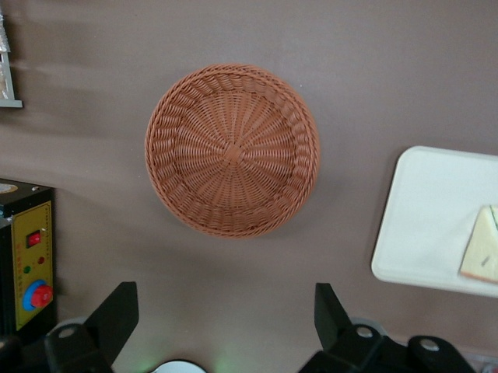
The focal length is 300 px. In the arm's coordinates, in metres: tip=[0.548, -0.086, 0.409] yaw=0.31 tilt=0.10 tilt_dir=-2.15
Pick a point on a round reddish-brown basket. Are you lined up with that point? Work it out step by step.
Round reddish-brown basket: pixel (232, 145)
Going straight down, the gripper lands at: (259, 169)
Gap right in the image ~ -0.049 m
Gap up in the image ~ 0.044 m
Image right, in the arm's axes = (cos(yaw), sin(yaw)) = (cos(0.31), sin(0.31)) = (0.952, 0.305)
Image up, in the arm's axes = (-sin(yaw), cos(yaw)) = (-0.305, 0.952)
Move = gap right * image right + gap up * image up = -0.049 * (0.952, 0.305) + 0.044 * (-0.305, 0.952) = (-0.060, 0.027) m
New position = tip + move = (0.548, -0.086) + (-0.060, 0.027) = (0.488, -0.059) m
Length of the move = sqrt((-0.060)**2 + 0.027**2) = 0.066 m
Lined up (within 0.02 m)? 0.066 >= 0.02, so no
